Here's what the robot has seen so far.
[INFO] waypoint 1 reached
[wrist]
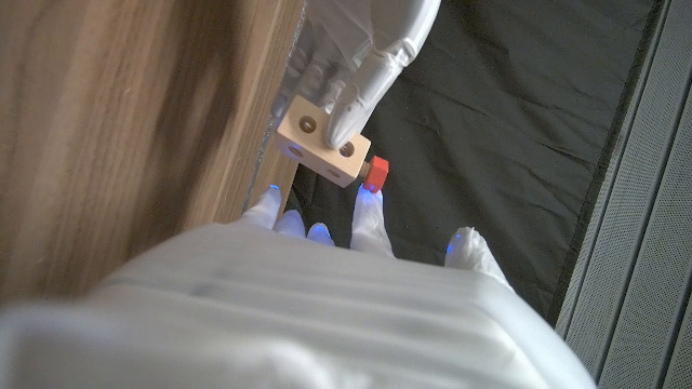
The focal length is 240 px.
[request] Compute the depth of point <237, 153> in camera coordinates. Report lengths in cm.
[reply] Looks like 30.6 cm.
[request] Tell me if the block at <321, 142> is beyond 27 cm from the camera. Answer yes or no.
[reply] no
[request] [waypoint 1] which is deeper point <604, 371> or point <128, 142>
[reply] Point <604, 371>, by depth.
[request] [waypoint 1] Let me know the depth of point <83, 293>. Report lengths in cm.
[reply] Point <83, 293> sits about 16.4 cm away.
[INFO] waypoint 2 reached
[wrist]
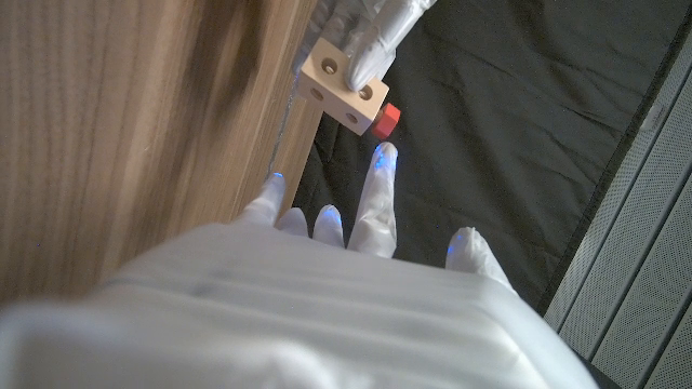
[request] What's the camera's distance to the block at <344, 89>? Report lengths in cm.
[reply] It's roughly 18.4 cm from the lens.
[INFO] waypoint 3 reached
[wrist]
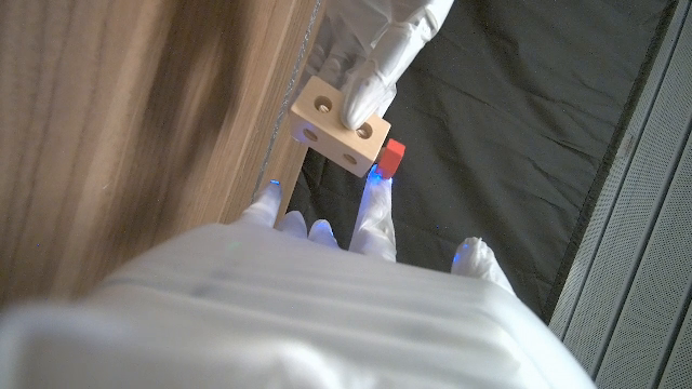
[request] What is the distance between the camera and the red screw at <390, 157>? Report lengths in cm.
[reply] Estimated at 14.3 cm.
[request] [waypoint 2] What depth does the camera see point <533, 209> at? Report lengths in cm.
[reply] Point <533, 209> sits about 69.1 cm away.
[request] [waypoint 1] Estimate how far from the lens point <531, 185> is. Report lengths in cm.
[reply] It's 67.3 cm away.
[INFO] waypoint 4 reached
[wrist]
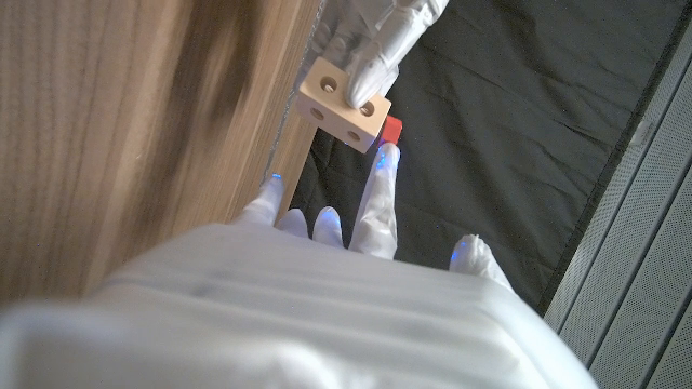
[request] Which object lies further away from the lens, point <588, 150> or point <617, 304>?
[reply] The more distant is point <617, 304>.
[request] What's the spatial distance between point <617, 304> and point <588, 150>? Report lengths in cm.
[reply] Approximately 97.0 cm.
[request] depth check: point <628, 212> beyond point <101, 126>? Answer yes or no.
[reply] yes
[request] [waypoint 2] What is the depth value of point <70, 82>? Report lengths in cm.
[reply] Roughly 12.5 cm from the viewpoint.
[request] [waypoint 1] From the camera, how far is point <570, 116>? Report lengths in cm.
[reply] Approximately 67.5 cm.
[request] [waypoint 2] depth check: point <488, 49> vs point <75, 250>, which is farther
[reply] The farther one is point <488, 49>.
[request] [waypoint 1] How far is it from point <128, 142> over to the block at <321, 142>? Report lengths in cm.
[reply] Looks like 13.4 cm.
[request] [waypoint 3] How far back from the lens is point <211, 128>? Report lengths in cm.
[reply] Maybe 24.5 cm.
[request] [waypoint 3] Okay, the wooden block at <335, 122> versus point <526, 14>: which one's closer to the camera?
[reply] I'd say the wooden block at <335, 122>.
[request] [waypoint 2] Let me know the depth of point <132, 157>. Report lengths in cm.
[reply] 17.2 cm or so.
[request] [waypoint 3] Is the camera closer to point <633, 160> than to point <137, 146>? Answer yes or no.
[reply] no
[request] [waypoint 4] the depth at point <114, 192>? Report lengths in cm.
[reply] Point <114, 192> sits about 17.4 cm away.
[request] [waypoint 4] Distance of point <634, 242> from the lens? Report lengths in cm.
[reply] Around 116.1 cm.
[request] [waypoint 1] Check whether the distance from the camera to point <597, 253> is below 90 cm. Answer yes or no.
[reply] no
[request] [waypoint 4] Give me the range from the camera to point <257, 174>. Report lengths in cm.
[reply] Roughly 39.9 cm.
